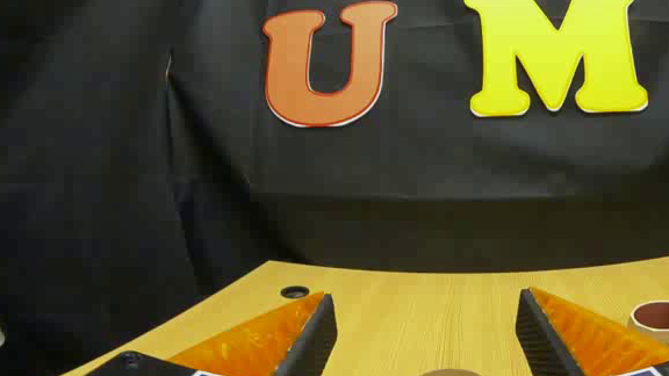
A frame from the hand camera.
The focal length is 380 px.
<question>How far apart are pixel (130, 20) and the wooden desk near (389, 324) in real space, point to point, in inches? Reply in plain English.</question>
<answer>The distance is about 33.9 inches.</answer>
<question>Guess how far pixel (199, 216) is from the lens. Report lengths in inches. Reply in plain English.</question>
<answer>Roughly 30.6 inches.</answer>
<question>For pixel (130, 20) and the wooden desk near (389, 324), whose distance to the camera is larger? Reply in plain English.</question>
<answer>The more distant is pixel (130, 20).</answer>
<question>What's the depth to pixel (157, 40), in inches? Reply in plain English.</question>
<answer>The depth is 29.0 inches.</answer>
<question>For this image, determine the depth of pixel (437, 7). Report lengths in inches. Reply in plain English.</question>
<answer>Pixel (437, 7) sits about 23.1 inches away.</answer>
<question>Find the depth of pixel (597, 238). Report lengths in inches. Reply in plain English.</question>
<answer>It's roughly 20.9 inches from the lens.</answer>
